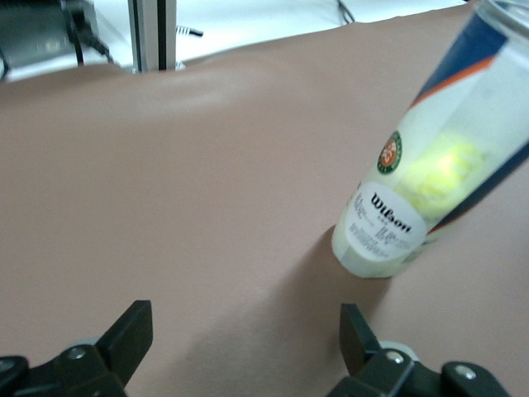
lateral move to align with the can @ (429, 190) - Right by 112 millimeters
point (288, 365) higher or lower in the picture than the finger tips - Lower
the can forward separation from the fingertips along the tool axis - 42 millimeters
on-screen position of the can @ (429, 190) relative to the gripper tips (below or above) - Above
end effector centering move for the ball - Right by 115 millimeters, up by 79 millimeters
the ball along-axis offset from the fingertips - 31 millimeters
